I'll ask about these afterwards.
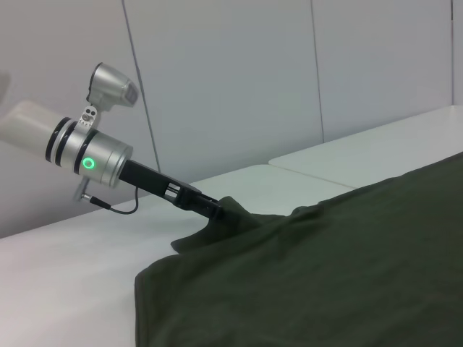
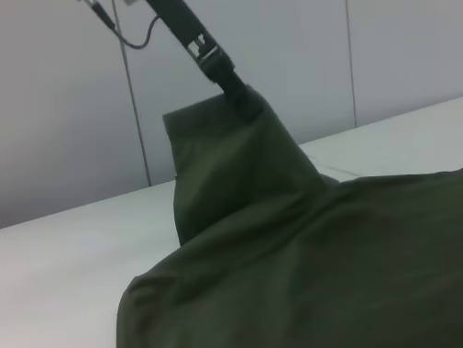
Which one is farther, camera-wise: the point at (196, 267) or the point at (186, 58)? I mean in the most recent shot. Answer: The point at (186, 58) is more distant.
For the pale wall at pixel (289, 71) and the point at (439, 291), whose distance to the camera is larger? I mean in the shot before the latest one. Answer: The pale wall at pixel (289, 71) is the farther one.
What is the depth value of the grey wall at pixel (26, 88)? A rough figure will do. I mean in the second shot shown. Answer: The depth is 76 cm.
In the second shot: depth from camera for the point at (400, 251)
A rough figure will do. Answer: Somewhere near 51 cm.
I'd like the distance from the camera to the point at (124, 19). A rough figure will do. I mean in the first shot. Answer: It's roughly 77 cm from the lens.
